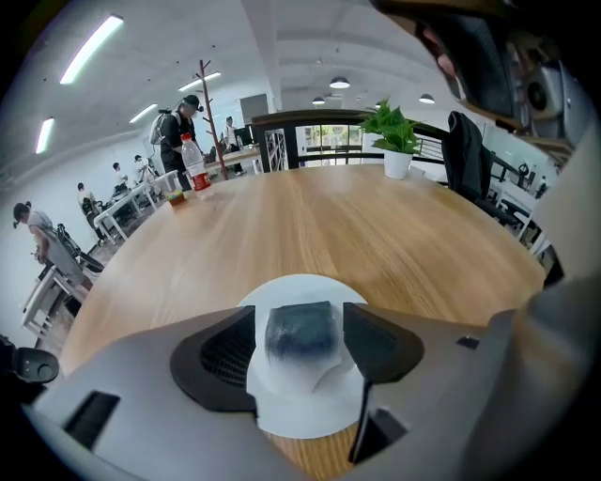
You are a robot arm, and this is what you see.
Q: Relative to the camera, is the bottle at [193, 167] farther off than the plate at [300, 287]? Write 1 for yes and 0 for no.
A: 1
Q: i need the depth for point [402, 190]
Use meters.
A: 0.364 meters
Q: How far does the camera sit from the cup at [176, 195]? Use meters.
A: 0.439 meters
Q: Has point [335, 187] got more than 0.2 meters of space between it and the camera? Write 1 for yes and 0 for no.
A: 1
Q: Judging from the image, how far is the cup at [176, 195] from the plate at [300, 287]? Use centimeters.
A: 60.1 centimeters
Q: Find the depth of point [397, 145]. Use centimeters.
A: 37.3 centimeters
